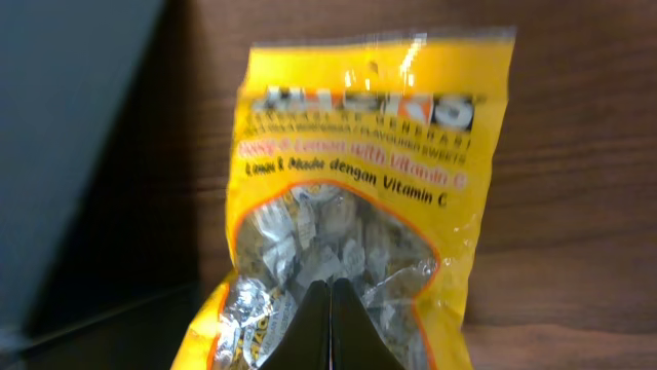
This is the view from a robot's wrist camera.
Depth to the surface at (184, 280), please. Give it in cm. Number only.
16.0
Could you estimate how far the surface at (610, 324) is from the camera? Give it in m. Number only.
0.131
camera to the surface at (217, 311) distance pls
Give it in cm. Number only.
11.2
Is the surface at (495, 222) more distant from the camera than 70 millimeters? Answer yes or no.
Yes.
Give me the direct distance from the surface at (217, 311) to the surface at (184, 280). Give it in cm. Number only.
5.8
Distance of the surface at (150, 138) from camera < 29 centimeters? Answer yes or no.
Yes.
